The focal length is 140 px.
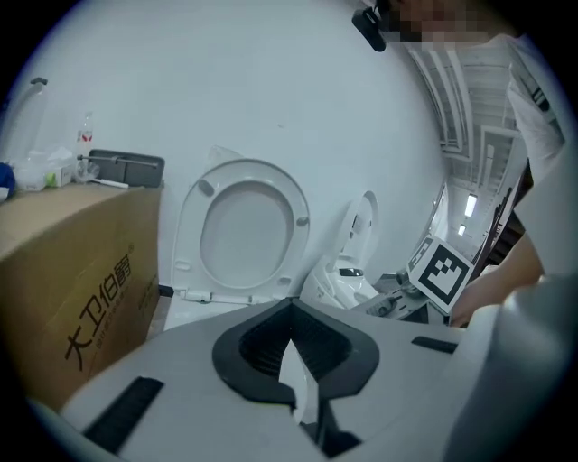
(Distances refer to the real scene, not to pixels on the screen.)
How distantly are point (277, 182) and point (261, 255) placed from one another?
0.210 metres

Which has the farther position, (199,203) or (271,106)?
(271,106)

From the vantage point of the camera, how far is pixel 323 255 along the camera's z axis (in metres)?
0.858

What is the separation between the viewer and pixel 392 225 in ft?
3.903

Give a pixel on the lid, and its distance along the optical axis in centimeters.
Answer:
(244, 235), 35.8 centimeters

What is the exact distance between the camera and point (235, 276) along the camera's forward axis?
14.72 inches

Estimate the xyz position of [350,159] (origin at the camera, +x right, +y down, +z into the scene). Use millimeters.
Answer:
(375, -442, 721)

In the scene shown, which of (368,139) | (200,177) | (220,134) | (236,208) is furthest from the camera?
(368,139)

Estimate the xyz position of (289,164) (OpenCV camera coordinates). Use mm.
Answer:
(4, -324, 610)

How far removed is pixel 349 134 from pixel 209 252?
2.929 feet

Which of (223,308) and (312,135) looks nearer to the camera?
(223,308)

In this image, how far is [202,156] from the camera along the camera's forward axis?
0.461 metres

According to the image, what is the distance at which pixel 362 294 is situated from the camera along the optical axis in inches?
29.31

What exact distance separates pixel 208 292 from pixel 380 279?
1.978 m

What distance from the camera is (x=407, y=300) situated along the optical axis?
13.6cm

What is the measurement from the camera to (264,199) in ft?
1.152

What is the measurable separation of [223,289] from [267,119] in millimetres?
683

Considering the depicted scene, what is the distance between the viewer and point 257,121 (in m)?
0.481
